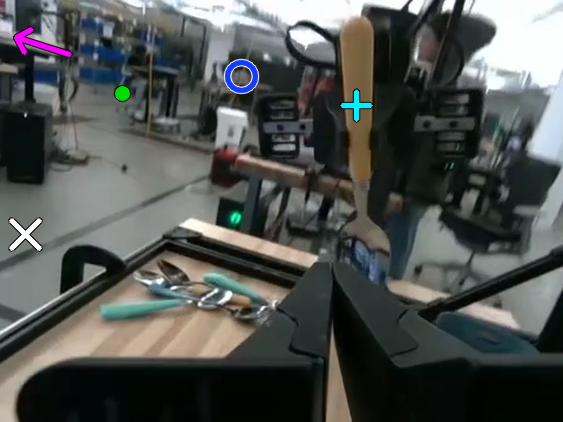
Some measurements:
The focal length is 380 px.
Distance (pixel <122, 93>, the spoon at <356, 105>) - 585 centimetres.
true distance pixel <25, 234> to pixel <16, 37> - 235 centimetres.
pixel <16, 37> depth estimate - 367 centimetres.
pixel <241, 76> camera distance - 518 centimetres.
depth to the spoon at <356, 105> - 23 centimetres.
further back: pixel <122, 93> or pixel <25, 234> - Pixel <122, 93>.
